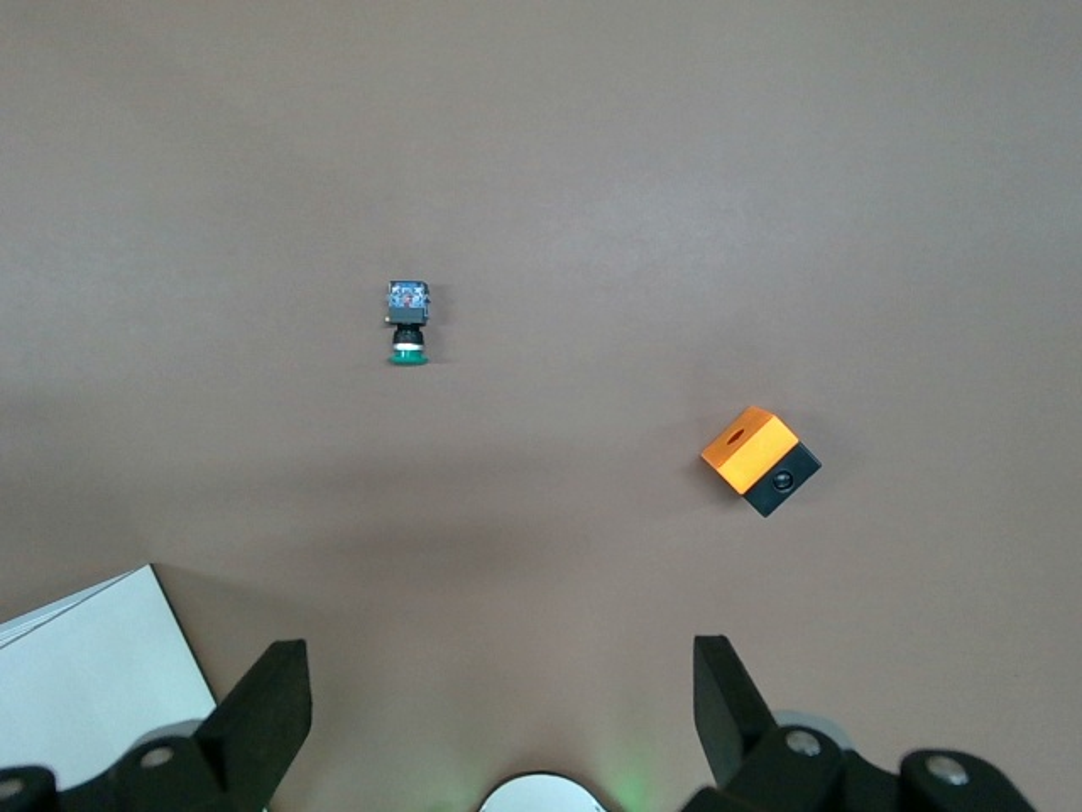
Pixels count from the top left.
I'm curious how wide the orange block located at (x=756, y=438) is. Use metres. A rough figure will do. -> I'd put it at 0.07 metres.
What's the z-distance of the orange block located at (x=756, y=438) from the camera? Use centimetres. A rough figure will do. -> 58 centimetres.
